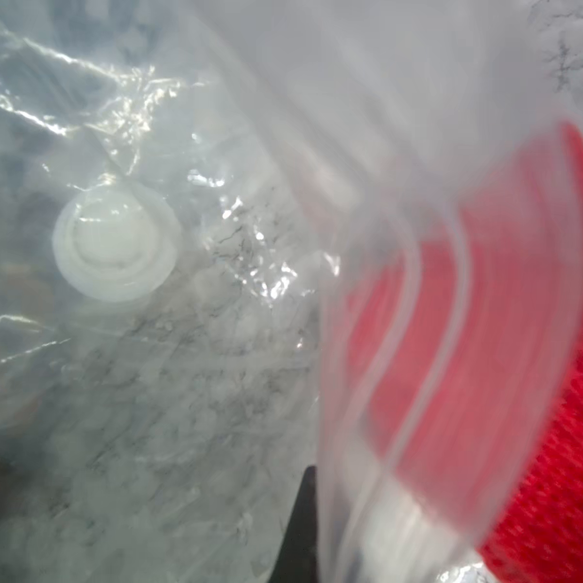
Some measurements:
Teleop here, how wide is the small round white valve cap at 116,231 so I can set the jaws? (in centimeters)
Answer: approx. 6.9 cm
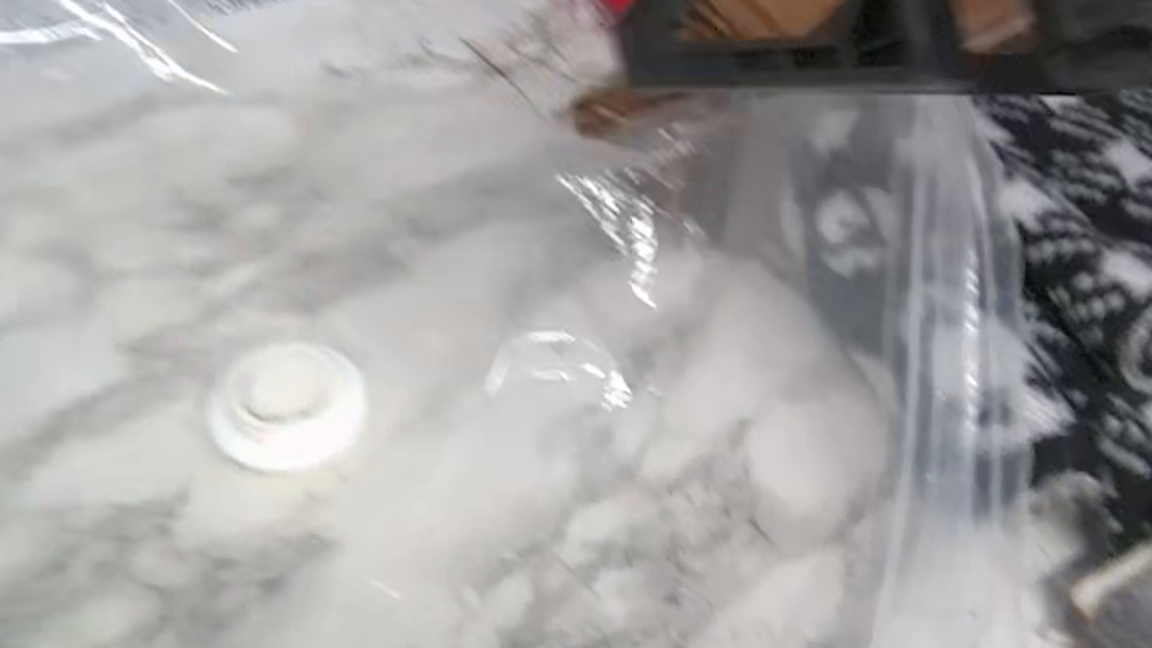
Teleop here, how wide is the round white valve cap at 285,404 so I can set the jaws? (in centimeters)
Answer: approx. 5.4 cm
